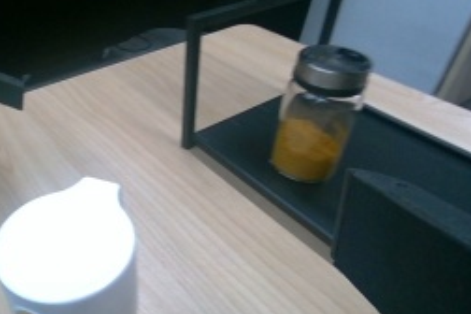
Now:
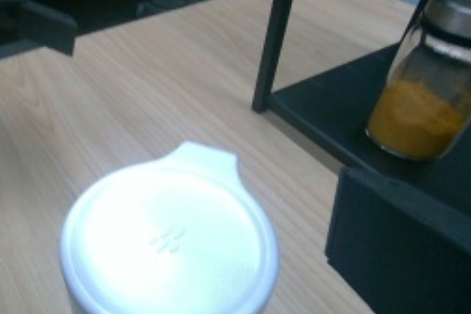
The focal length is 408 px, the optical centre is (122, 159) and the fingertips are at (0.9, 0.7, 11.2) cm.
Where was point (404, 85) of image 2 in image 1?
[291, 123]
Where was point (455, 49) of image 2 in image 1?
[319, 96]
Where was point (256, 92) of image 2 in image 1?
[183, 132]
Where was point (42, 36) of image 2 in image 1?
out of view
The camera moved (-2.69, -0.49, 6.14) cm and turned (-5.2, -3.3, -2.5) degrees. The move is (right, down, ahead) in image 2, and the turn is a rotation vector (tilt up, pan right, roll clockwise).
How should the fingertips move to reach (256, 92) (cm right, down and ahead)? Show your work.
Same point in image 1: (183, 132)
Lens distortion: small
Corrected for the turn = (183, 132) rotated by (5.2, 3.3, 2.5) degrees = (210, 97)
Disparity in x = 210 − 256 = -46 px
Pixels from centre = 210 − 122 = 88 px
Depth = (focal length × move right − pixels from centre × move ahead) ÷ disparity = (408 × (-2.69) − 88 × 6.14) ÷ (-46) = (-1097.52 − 540.32) ÷ (-46) = -1637.84 ÷ (-46) = 35.6 cm
Right of the camera = (x − centre x) × depth ÷ focal length = (256 − 122) × 35.6 ÷ 408 = 11.7 cm
Down from the camera = (y − centre y) × depth ÷ focal length = (92 − 159) × 35.6 ÷ 408 = -5.8 cm
From the fingertips = (right, down, depth) − fingertips = (11.7, -5.8, 35.6) − (0.9, 0.7, 11.2) = (10.8, -6.5, 24.4) cm
Would the fingertips close on that exact spot? no
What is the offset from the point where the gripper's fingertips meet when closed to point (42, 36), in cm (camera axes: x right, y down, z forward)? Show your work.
Same point in image 1: out of view, so can't triangulate
Depth by eye ≈ 27.6 cm
Right of the camera = (x − centre x) × depth ÷ focal length = (42 − 122) × 27.6 ÷ 408 = -5.4 cm
Down from the camera = (y − centre y) × depth ÷ focal length = (36 − 159) × 27.6 ÷ 408 = -8.3 cm
From the fingertips = (right, down, depth) − fingertips = (-5.4, -8.3, 27.6) − (0.9, 0.7, 11.2) = (-6.3, -9.0, 16.4) cm
Would the fingertips close on that exact spot? no
